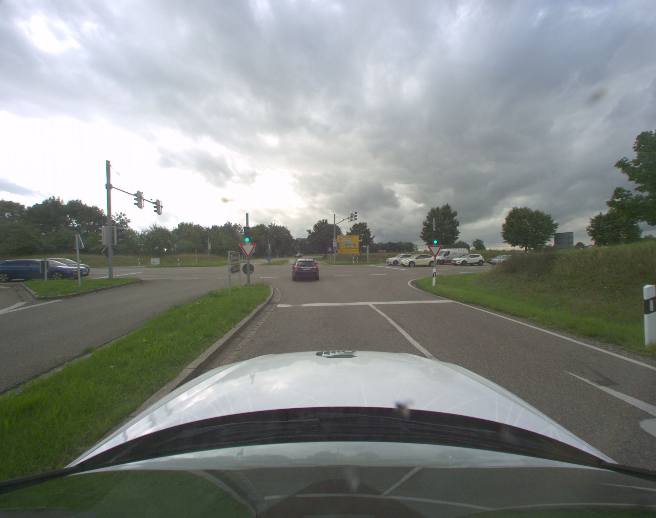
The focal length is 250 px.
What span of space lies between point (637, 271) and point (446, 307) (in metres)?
5.54

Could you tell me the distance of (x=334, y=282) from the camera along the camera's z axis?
50.1 feet

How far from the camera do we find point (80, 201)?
53.7 meters

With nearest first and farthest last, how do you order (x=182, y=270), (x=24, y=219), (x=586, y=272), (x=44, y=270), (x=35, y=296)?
1. (x=586, y=272)
2. (x=35, y=296)
3. (x=44, y=270)
4. (x=182, y=270)
5. (x=24, y=219)

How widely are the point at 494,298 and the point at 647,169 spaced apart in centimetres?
1165

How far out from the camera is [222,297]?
29.3 feet

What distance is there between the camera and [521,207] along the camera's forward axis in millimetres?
51528

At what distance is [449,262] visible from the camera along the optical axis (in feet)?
120

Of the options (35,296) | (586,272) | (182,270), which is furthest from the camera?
(182,270)

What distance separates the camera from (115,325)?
6177 mm

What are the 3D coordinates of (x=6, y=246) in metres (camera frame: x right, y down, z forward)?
(-48.32, -1.62, 36.33)

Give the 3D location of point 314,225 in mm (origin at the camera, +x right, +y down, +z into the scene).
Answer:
(-5126, -8922, 69675)

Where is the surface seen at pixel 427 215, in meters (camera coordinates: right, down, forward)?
(19.48, -8.49, 50.18)

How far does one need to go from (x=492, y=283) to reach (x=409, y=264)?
18.7 metres

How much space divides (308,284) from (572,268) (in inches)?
469

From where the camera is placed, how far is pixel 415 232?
14674mm

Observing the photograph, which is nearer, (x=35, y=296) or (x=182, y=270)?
(x=35, y=296)

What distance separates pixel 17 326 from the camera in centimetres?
638

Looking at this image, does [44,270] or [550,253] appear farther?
[44,270]

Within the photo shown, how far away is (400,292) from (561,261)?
664cm

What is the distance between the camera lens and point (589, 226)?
177 feet

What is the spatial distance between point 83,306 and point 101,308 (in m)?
1.04
